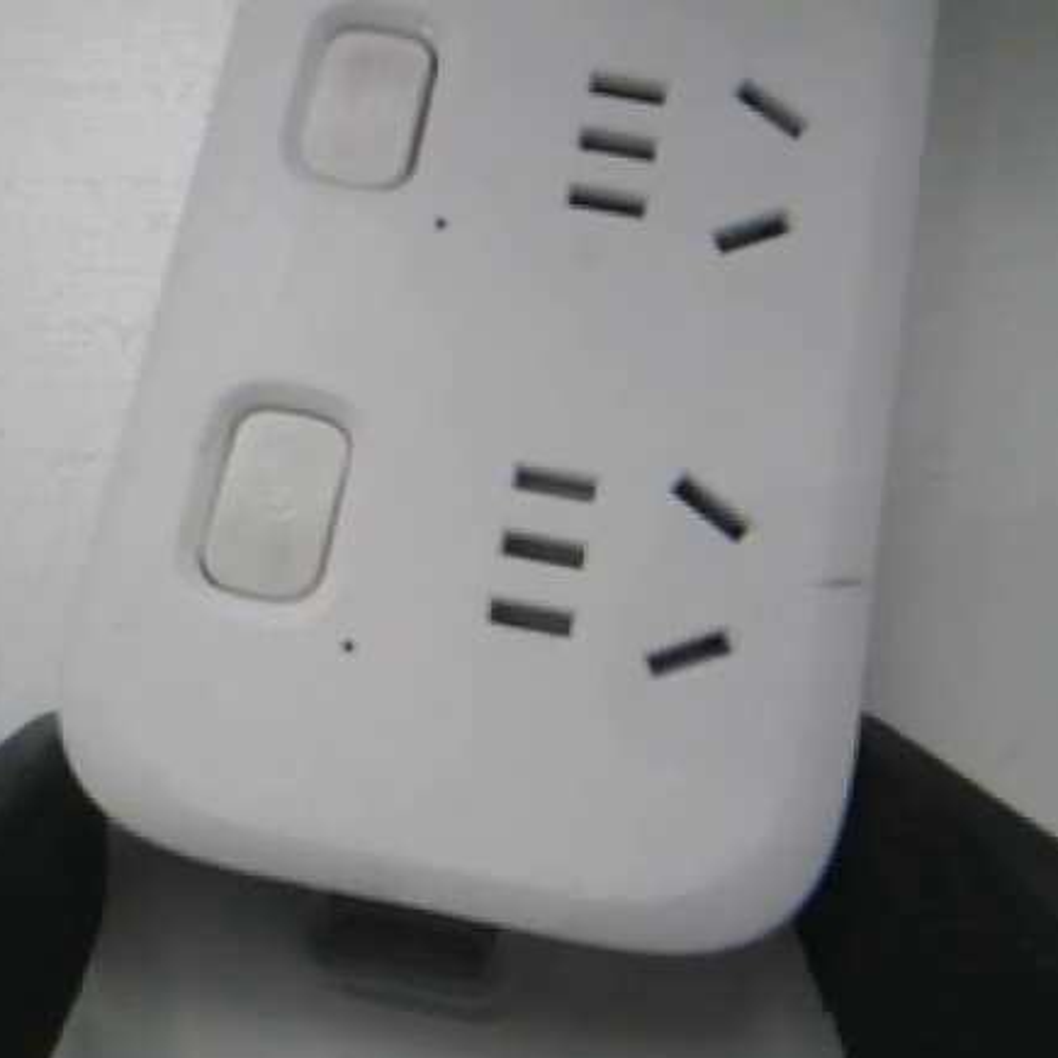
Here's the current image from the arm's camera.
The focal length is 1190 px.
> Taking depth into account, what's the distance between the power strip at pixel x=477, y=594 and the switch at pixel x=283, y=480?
1.8 centimeters
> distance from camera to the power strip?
9.3 centimeters
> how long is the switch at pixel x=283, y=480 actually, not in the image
1.5 centimeters
